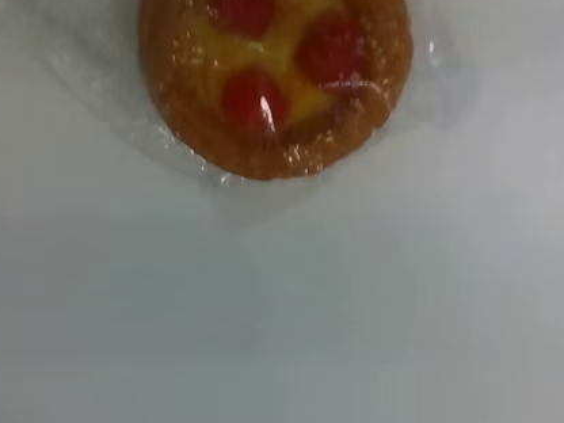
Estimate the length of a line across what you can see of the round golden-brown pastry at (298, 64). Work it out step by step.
Actual size ≈ 7.1 cm
Endpoints: (141, 64), (410, 64)
Size in the image = 410 - 141 = 269 px
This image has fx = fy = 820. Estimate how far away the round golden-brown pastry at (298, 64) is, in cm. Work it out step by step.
Distance = focal length · actual size / size in the image = 820 · 7.1 / 269 = 21.6 cm
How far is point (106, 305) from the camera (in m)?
0.28
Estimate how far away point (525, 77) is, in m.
0.25
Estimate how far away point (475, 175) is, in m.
0.26
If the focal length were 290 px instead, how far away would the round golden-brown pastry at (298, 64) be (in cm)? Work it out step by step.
Distance = focal length · actual size / size in the image = 290 · 7.1 / 269 = 7.7 cm
